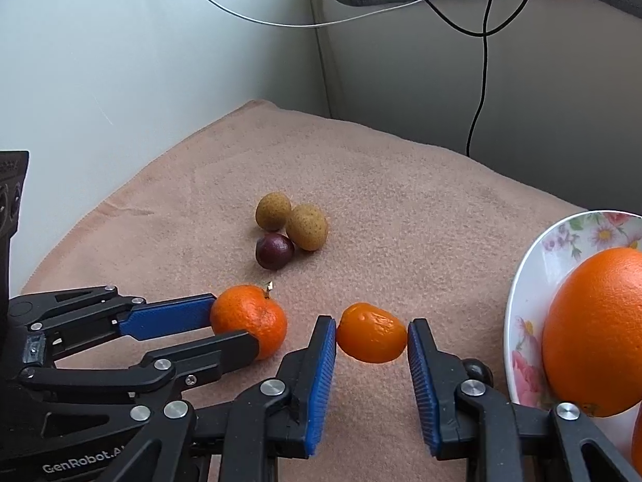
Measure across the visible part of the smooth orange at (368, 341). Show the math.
Real size ≈ 2.1 cm
Endpoints: (360, 360), (383, 310)
Apparent size = √((383 - 360)² + (360 - 310)²) = 55 px
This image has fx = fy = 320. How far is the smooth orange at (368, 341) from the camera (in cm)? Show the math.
Depth = focal length · real size / apparent size = 320 · 2.1 / 55 = 12.2 cm
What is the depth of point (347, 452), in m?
0.124
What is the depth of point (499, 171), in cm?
38.4
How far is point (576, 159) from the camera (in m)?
0.304
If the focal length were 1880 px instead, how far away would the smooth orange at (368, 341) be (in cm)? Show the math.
Depth = focal length · real size / apparent size = 1880 · 2.1 / 55 = 71.8 cm
